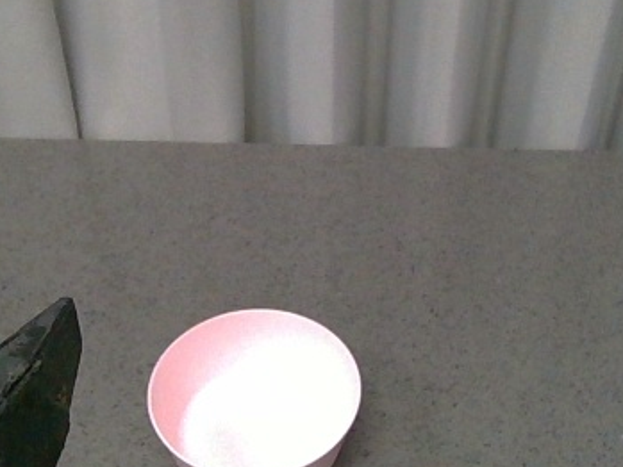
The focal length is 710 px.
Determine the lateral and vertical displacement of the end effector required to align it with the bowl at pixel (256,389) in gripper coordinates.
Shift 36 millimeters to the left and 289 millimeters down.
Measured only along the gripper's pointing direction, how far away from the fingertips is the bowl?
The bowl is 245 millimeters ahead.
